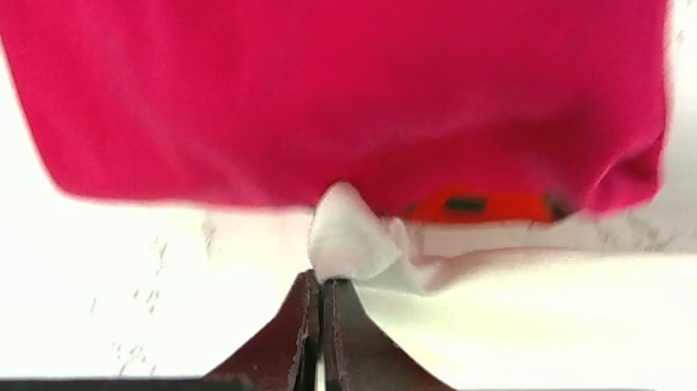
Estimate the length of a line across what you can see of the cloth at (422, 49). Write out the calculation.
Real size ≈ 18.1 cm
Opposite edges: (6, 49), (663, 49)
Apparent size = 663 - 6 = 657 px
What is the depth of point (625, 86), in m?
0.123
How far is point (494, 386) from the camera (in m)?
0.245
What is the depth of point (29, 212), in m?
0.279
